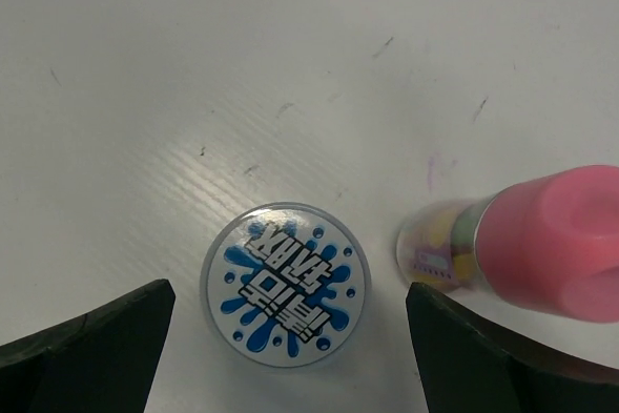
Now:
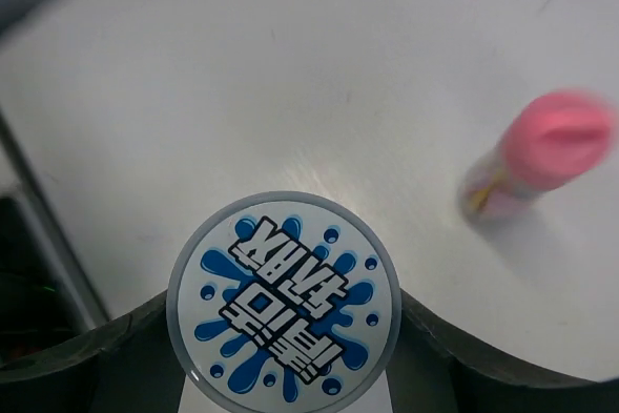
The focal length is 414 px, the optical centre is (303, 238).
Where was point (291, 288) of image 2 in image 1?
moved
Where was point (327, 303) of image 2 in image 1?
moved
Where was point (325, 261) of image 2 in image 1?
moved
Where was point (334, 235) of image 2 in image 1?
moved
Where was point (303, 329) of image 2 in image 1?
moved
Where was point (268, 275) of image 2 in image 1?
moved
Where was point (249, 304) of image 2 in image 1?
moved
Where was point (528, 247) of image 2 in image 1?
hidden
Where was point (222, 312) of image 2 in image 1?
moved
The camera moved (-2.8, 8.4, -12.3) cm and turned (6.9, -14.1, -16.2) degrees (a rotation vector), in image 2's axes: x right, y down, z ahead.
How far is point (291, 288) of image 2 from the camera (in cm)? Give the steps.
Match in image 1: it moved, so can't triangulate
Depth ≈ 10.9 cm
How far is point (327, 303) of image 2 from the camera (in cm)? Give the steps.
Match in image 1: it moved, so can't triangulate
Depth ≈ 10.9 cm
